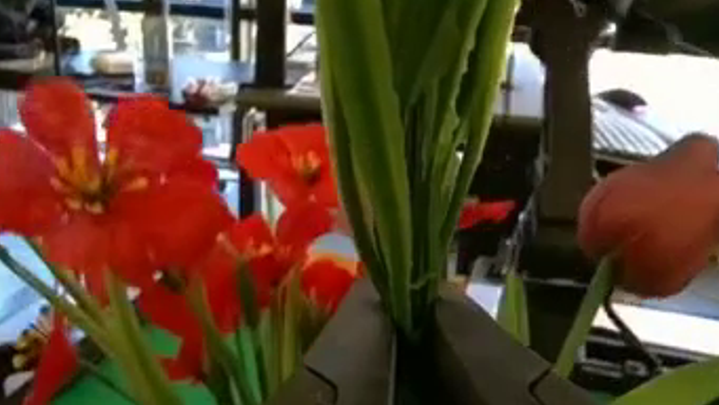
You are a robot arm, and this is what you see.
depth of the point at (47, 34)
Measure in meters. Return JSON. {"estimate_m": 2.552}
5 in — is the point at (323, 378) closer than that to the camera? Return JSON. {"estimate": true}
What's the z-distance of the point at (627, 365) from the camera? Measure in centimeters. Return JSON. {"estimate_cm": 59.3}
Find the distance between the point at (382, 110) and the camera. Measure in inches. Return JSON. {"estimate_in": 3.3}
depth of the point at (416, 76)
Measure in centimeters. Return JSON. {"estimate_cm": 8.7}
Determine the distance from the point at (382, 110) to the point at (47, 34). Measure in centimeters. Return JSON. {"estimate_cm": 281.2}
